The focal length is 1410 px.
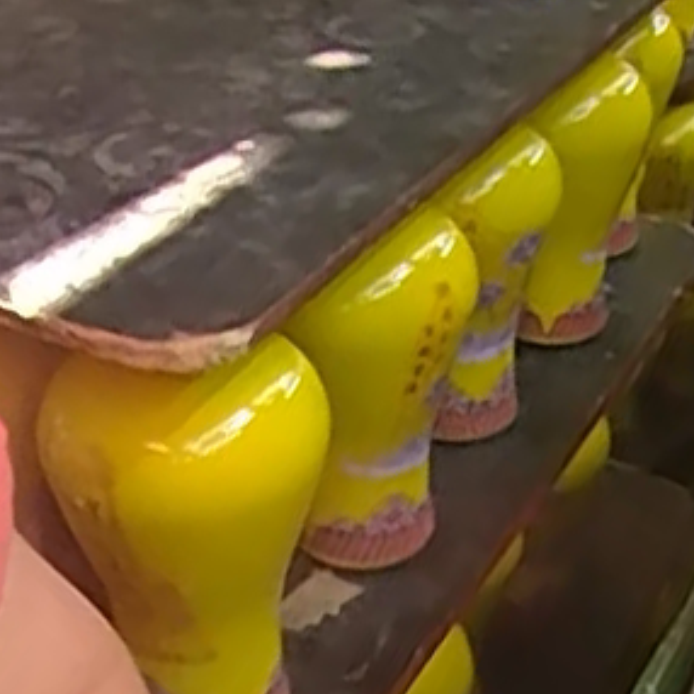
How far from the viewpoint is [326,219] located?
490 mm

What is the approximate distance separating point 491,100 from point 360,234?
131 mm

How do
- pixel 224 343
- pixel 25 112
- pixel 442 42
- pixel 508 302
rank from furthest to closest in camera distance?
1. pixel 508 302
2. pixel 442 42
3. pixel 25 112
4. pixel 224 343

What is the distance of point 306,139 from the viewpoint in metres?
0.56

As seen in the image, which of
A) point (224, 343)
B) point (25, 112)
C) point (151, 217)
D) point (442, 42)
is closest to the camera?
point (224, 343)

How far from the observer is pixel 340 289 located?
1.987 feet

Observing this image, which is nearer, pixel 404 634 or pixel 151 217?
pixel 151 217

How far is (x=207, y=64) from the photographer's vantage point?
627 mm

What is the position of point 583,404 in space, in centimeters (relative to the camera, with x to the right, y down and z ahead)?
(13.2, 3.2, 79.5)

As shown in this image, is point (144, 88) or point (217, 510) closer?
point (217, 510)

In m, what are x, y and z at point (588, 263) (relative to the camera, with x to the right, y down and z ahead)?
(0.141, -0.049, 0.823)

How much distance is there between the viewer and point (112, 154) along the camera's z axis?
53.5 cm

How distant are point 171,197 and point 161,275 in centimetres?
5.6

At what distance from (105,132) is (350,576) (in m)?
0.25

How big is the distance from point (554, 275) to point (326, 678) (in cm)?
30.4

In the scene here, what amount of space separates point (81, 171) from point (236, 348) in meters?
0.14

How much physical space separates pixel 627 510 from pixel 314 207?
23.23 inches

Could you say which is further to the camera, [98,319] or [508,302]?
[508,302]

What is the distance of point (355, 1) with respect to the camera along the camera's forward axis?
0.69 meters

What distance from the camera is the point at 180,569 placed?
1.719ft

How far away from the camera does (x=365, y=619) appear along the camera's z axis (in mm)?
656

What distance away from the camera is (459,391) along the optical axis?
0.74 meters

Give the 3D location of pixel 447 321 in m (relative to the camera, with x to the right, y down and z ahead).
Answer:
(0.042, -0.011, 0.596)
